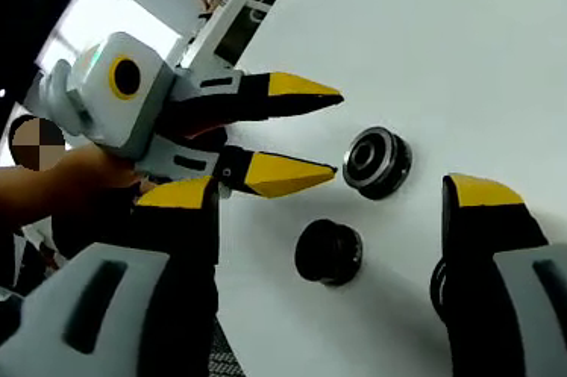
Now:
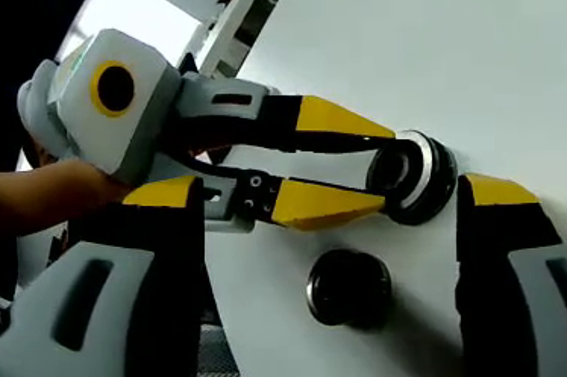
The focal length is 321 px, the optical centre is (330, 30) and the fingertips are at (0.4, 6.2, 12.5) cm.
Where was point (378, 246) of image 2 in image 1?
[352, 217]
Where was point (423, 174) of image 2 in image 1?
[384, 159]
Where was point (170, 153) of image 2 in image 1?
[166, 135]
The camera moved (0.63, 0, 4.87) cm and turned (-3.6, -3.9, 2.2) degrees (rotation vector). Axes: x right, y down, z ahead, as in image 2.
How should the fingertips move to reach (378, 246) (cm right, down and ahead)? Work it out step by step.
Same point in image 1: (352, 217)
Lens distortion: too large to triangulate
Depth ~ 13.2 cm
Right of the camera ~ 2.3 cm
Down from the camera ~ 10.7 cm
From the fingertips = (right, down, depth) - fingertips = (2.3, 10.7, 13.2) - (0.4, 6.2, 12.5) = (1.9, 4.5, 0.7) cm
Would the fingertips close on that exact spot? no
